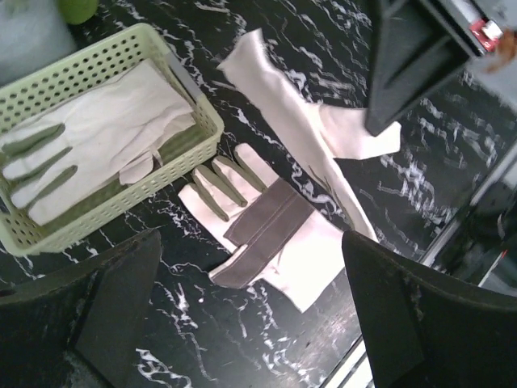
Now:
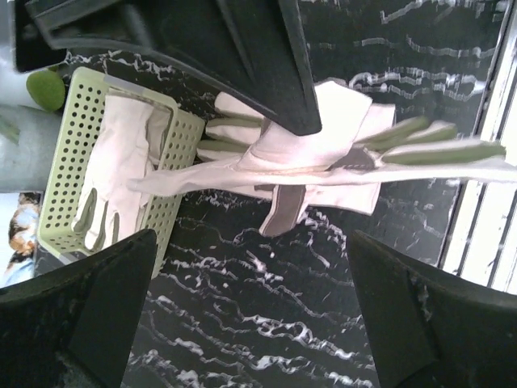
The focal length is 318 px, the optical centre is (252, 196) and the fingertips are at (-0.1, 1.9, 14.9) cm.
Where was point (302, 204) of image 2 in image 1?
[258, 274]
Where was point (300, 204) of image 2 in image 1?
[257, 272]
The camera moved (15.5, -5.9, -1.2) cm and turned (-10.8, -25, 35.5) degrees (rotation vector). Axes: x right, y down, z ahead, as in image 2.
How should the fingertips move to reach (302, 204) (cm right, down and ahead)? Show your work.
Match in image 1: (258, 274)
Lens distortion: small
Without the rotation = (258, 274) rotated by (10.8, 25, -35.5) degrees = (429, 156)
Parallax in x = 429 - 302 = 127 px
Pixels from centre = 429 - 252 = 177 px
Depth = (focal length * move right - pixels from centre * move ahead) / parallax = (318 * 15.5 - 177 * (-1.2)) / 127 = (4929 - (-212.4)) / 127 = 5141.4 / 127 = 40.5 cm
Right of the camera = (x - centre x) * depth / focal length = (302 - 252) * 40.5 / 318 = 6.4 cm
Down from the camera = (y - centre y) * depth / focal length = (204 - 196) * 40.5 / 318 = 1.0 cm
Offset = (right, down, depth) - fingertips = (6.4, 1.0, 40.5) - (-0.1, 1.9, 14.9) = (6.5, -0.9, 25.6) cm
Between the fingers? no
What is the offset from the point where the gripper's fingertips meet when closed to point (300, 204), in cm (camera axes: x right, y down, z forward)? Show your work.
Match in image 1: (257, 272)
Lens distortion: small
Without the rotation = (257, 272) rotated by (10.8, 25, -35.5) degrees = (427, 155)
Parallax in x = 427 - 300 = 127 px
Pixels from centre = 427 - 252 = 175 px
Depth = (focal length * move right - pixels from centre * move ahead) / parallax = (318 * 15.5 - 175 * (-1.2)) / 127 = (4929 - (-210)) / 127 = 5139 / 127 = 40.5 cm
Right of the camera = (x - centre x) * depth / focal length = (300 - 252) * 40.5 / 318 = 6.1 cm
Down from the camera = (y - centre y) * depth / focal length = (204 - 196) * 40.5 / 318 = 1.0 cm
Offset = (right, down, depth) - fingertips = (6.1, 1.0, 40.5) - (-0.1, 1.9, 14.9) = (6.2, -0.9, 25.6) cm
Between the fingers? no
